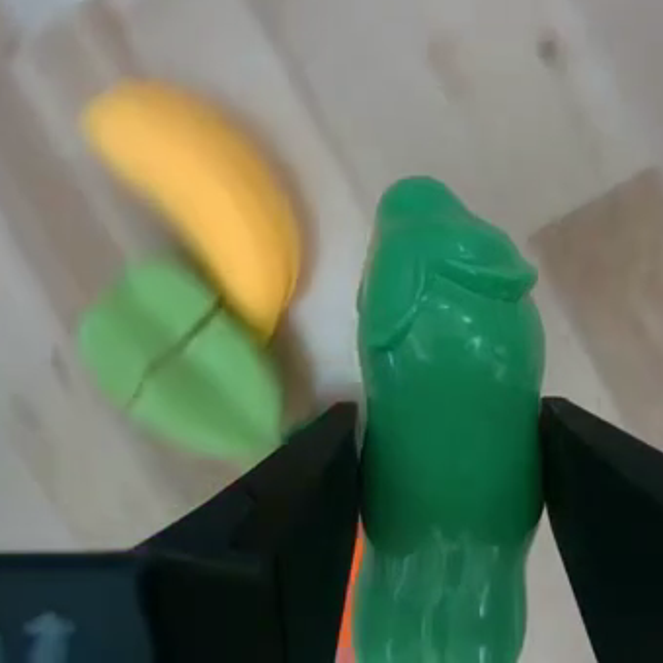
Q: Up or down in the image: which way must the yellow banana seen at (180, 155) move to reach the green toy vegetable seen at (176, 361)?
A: down
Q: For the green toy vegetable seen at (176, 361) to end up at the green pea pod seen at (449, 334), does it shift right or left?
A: right
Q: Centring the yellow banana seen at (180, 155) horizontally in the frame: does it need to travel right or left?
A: right
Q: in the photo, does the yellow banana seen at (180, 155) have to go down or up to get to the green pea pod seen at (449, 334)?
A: down
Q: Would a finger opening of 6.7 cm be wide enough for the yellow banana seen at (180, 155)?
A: yep
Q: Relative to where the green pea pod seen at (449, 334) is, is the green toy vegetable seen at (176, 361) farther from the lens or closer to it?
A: farther
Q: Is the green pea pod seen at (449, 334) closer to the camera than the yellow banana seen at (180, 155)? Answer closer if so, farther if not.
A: closer
